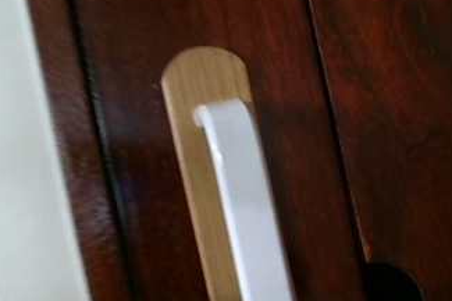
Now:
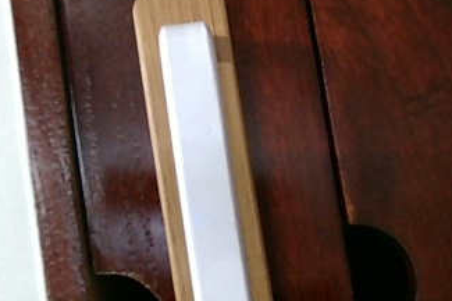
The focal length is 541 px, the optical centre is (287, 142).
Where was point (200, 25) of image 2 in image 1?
[239, 102]
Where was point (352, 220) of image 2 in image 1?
[368, 259]
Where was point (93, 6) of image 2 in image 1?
[123, 77]
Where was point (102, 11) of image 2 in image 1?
[131, 82]
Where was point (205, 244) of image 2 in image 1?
out of view
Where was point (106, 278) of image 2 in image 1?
out of view
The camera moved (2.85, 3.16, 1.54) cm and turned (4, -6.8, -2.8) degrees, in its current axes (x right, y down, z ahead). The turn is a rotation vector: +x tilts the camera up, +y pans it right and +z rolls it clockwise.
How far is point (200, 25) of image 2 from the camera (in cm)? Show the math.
In image 1: (239, 102)
Lens distortion: small
Without the rotation = (239, 102) rotated by (-4, 6.8, 2.8) degrees = (304, 139)
Parallax in y = 139 − 25 = 114 px
Pixels from centre = 139 − 142 = -3 px
Depth = (focal length × move down − pixels from centre × move ahead) ÷ parallax = (541 × 3.16 − (-3) × 1.54) ÷ 114 = (1709.56 − (-4.62)) ÷ 114 = 1714.18 ÷ 114 = 15.0 cm
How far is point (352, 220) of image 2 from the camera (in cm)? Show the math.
In image 1: (368, 259)
Lens distortion: small
Without the rotation = (368, 259) rotated by (-4, 6.8, 2.8) degrees = (430, 308)
Parallax in y = 308 − 220 = 88 px
Pixels from centre = 308 − 142 = 166 px
Depth = (focal length × move down − pixels from centre × move ahead) ÷ parallax = (541 × 3.16 − 166 × 1.54) ÷ 88 = (1709.56 − 255.64) ÷ 88 = 1453.92 ÷ 88 = 16.5 cm
